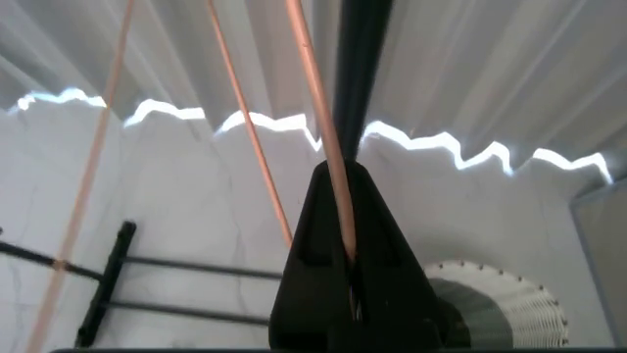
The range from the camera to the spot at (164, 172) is 122.9 cm.
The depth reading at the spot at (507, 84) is 92.6 cm.
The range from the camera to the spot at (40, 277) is 105.6 cm.
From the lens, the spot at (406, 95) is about 109.2 cm away.
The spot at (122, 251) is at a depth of 108.4 cm.
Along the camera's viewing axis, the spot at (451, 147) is 124.9 cm out.
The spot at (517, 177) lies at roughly 120.4 cm from the camera.
